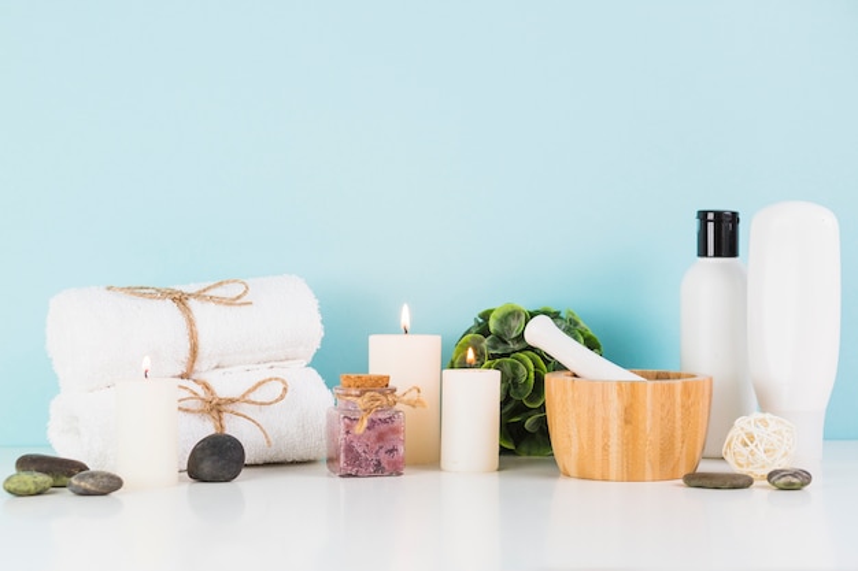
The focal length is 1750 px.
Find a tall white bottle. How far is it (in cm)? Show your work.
Position in the image: (795, 316)
Edge pixels: (792, 201), (798, 464)
Span in pixels = √((798 − 792)² + (464 − 201)²) = 263 px
Real span ≈ 19.0 cm
Distance = focal length × real span ÷ span in pixels = 1750 × 19.0 ÷ 263 = 126.4 cm
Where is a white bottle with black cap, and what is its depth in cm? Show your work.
Position in the image: (718, 325)
Edge pixels: (713, 210), (721, 456)
Span in pixels = √((721 − 713)² + (456 − 210)²) = 246 px
Real span ≈ 18.7 cm
Distance = focal length × real span ÷ span in pixels = 1750 × 18.7 ÷ 246 = 133.0 cm
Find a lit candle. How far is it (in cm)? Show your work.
Position in the image: (409, 374)
Edge pixels: (403, 306), (432, 463)
Span in pixels = √((432 − 403)² + (463 − 306)²) = 160 px
Real span ≈ 12.0 cm
Distance = focal length × real span ÷ span in pixels = 1750 × 12.0 ÷ 160 = 131.2 cm
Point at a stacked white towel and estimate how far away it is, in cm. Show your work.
Position in the image: (222, 360)
Edge pixels: (52, 360), (318, 374)
Span in pixels = √((318 − 52)² + (374 − 360)²) = 266 px
Real span ≈ 19.5 cm
Distance = focal length × real span ÷ span in pixels = 1750 × 19.5 ÷ 266 = 128.3 cm
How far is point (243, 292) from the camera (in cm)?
130.4
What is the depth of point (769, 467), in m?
1.214
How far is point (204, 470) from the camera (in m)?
1.225
